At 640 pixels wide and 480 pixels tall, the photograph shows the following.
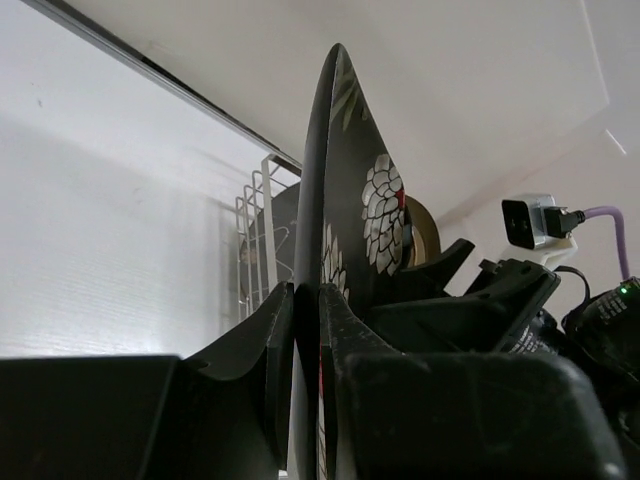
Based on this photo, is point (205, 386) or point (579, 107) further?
point (579, 107)

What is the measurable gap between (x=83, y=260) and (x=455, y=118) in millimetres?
731

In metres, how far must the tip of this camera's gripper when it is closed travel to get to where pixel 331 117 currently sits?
0.068

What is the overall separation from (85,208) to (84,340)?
0.142 meters

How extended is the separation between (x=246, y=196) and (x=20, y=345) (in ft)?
1.190

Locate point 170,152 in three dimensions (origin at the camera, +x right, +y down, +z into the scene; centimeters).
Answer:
(-21.3, -13.0, 54.4)

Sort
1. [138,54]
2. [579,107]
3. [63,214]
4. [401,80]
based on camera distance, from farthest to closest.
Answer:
[579,107] → [401,80] → [138,54] → [63,214]

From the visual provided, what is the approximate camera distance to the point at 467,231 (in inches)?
41.93

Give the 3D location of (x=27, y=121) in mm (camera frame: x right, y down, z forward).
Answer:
(-311, -131, 408)

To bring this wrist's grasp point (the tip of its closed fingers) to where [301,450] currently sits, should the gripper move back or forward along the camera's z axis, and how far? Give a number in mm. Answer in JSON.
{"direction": "back", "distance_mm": 23}

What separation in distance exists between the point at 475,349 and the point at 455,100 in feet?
2.181

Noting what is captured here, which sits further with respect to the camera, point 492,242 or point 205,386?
point 492,242

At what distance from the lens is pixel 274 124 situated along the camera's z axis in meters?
0.753

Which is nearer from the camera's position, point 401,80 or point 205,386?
point 205,386

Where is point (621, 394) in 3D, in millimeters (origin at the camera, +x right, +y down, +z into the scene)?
(205, 102, 266)

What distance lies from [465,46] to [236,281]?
0.568 m

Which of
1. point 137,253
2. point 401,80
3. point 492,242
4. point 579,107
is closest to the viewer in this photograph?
point 137,253

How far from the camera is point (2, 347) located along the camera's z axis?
0.988ft

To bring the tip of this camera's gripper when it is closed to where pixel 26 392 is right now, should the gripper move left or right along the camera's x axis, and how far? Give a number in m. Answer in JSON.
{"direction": "left", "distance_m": 0.019}

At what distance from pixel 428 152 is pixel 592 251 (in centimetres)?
40.8

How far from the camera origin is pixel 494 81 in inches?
29.80

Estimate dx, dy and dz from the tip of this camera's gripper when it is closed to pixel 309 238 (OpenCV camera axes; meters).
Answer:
(0.001, -0.019, 0.001)

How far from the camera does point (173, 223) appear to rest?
0.487 m

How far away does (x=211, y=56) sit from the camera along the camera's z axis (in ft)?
2.051

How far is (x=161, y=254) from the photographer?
1.474 feet

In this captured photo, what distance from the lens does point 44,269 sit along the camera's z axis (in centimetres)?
35.2

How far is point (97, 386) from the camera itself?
0.033 meters
